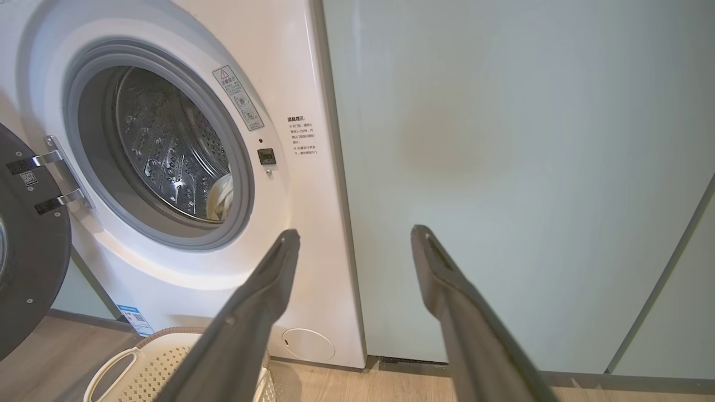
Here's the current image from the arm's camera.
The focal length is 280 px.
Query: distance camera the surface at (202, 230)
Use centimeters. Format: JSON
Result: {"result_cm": 50.1}
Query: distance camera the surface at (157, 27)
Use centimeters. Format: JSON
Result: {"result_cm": 31.1}
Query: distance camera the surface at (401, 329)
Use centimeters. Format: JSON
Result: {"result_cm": 48.1}
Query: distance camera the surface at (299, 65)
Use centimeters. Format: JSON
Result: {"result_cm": 29.4}
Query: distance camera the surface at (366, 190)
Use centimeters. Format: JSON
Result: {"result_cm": 35.7}
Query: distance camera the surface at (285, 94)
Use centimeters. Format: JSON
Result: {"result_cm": 31.2}
